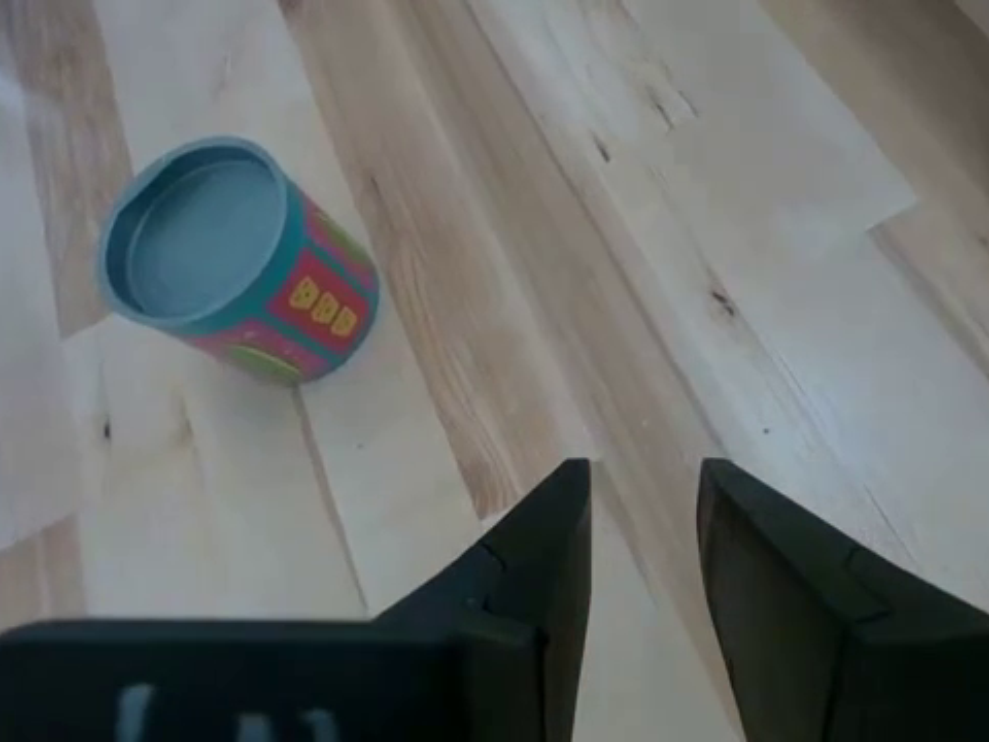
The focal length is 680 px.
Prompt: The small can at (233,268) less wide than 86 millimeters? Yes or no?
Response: Yes

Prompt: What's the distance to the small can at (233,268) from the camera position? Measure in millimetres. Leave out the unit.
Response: 201

